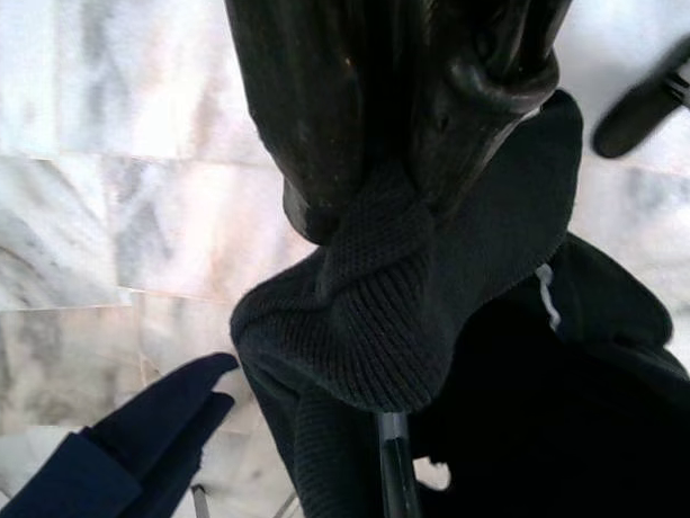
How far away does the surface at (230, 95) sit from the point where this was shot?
roughly 738 mm
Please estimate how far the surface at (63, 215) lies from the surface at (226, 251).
roughly 332 mm
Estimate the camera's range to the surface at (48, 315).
roughly 950 mm
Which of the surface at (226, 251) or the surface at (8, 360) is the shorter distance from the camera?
the surface at (226, 251)
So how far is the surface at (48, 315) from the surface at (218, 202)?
roughly 486 mm
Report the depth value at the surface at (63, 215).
roughly 863 mm
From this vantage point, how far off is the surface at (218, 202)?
roughly 799 mm
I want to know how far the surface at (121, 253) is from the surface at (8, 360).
roughly 429 mm
